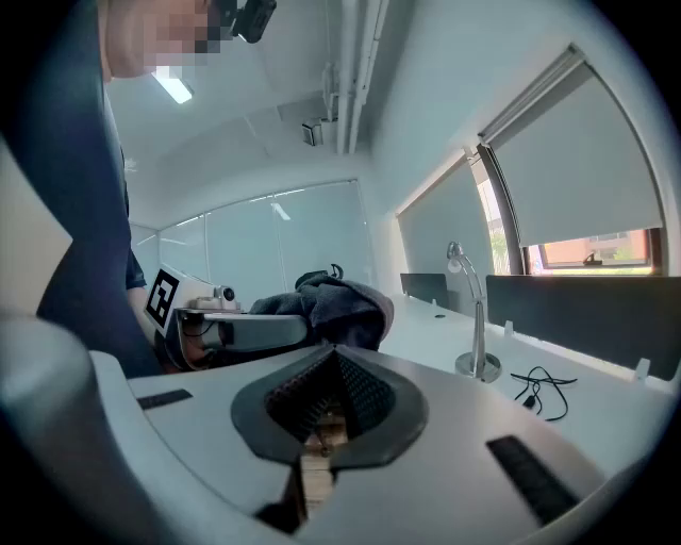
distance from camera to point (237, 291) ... 7.0 feet
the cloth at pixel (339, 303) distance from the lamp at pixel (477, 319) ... 1.6 feet
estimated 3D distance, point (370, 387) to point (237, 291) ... 8.4 feet
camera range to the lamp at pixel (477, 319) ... 1.2 feet
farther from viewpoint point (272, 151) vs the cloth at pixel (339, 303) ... Point (272, 151)
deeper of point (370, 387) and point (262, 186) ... Point (262, 186)
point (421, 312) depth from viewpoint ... 3.5 feet
